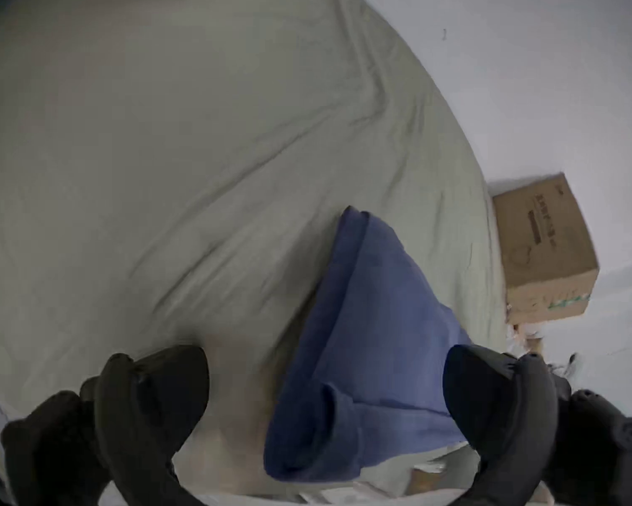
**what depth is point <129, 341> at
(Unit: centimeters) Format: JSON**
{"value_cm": 7.5}

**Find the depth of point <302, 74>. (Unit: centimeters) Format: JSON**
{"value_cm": 16.4}

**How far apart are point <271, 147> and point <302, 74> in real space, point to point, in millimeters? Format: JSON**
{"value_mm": 92}

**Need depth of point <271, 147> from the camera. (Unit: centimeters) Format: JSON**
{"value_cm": 13.4}

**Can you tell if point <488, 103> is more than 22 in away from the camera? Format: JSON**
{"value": true}

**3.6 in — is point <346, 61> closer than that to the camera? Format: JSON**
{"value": false}

